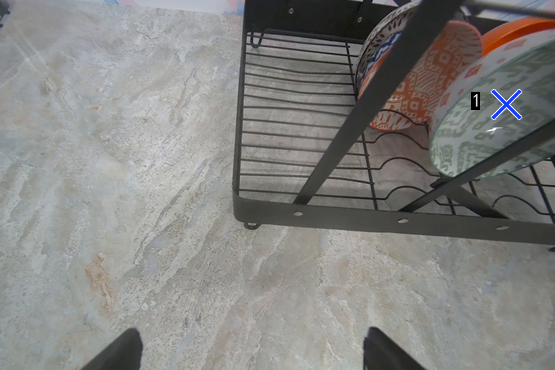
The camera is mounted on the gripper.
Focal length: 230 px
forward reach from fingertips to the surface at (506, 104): 14 cm
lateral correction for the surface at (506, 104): right 20 cm
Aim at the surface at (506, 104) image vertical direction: up
